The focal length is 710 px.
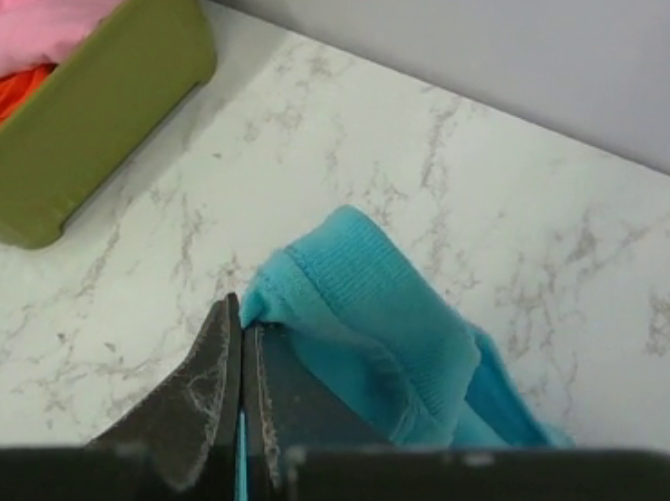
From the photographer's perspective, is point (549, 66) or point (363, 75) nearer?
point (549, 66)

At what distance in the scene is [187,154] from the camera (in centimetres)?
76.4

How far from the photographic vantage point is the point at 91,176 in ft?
2.450

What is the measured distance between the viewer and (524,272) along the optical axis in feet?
1.932

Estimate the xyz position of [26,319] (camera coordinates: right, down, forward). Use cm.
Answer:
(-33.0, 7.4, 72.8)

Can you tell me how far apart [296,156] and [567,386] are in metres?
0.334

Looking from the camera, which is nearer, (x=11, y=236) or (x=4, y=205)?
(x=4, y=205)

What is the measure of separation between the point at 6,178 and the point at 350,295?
62.0 centimetres

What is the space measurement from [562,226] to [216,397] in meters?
0.542

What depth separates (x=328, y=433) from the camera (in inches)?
3.23

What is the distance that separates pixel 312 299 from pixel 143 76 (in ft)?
2.125

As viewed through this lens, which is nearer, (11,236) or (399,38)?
(399,38)

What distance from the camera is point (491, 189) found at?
63.0 centimetres

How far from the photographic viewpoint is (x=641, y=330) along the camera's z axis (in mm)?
542

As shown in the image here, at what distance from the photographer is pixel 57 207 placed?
2.407 ft

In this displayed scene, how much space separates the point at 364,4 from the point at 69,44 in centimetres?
30.3

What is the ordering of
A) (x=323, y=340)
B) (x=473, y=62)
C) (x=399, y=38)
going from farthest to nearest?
(x=399, y=38) → (x=473, y=62) → (x=323, y=340)

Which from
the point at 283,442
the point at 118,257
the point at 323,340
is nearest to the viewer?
the point at 283,442

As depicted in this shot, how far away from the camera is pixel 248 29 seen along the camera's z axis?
2.703 feet

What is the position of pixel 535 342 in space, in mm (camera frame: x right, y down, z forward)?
(150, 69, 560)

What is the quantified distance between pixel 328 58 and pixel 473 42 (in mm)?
198

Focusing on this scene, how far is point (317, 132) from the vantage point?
2.361 feet

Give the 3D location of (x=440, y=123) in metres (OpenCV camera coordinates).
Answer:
(0.098, -0.120, 0.678)
